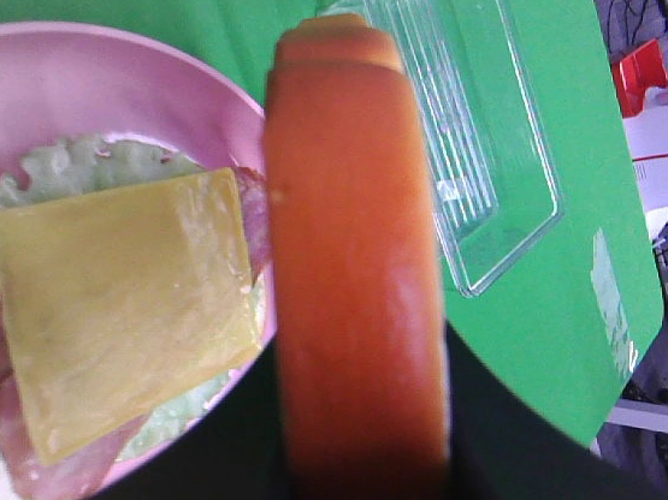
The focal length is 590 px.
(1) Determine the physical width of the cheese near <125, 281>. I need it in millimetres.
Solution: 85
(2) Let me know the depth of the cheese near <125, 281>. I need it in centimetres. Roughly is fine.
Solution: 21
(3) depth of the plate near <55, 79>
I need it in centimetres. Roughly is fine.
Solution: 22
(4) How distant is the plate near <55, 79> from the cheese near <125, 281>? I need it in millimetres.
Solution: 80
